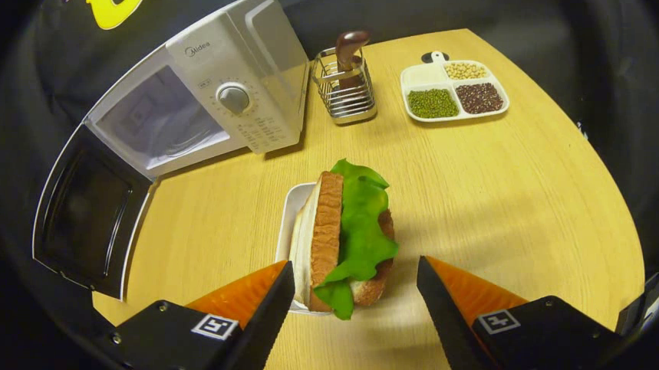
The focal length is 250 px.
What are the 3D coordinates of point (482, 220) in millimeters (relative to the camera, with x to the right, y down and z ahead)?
(158, 46, 218)

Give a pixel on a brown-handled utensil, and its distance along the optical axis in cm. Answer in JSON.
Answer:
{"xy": [343, 83], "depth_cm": 30.4}

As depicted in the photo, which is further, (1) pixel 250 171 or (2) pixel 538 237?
(1) pixel 250 171

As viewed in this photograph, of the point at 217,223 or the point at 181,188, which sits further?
the point at 181,188

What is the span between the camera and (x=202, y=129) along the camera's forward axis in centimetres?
42.3

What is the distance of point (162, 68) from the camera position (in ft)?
0.79

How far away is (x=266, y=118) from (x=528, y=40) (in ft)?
2.19

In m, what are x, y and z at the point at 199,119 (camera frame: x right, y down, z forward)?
(-0.265, -0.141, 0.426)

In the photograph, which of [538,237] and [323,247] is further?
[538,237]

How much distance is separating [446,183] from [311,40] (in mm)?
483

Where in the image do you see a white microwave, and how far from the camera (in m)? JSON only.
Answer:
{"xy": [219, 103], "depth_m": 0.283}

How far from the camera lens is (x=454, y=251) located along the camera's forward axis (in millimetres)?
214

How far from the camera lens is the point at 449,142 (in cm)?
28.4

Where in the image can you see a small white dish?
[289,224]

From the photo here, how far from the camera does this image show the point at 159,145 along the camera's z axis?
46.1cm

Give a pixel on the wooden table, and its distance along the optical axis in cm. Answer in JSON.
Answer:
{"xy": [510, 202], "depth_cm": 21.3}

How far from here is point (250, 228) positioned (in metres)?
0.33

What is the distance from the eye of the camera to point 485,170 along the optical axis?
0.24 metres

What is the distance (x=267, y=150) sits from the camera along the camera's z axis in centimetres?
37.3

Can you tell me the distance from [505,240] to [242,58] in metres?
0.36

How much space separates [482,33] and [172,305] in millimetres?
743
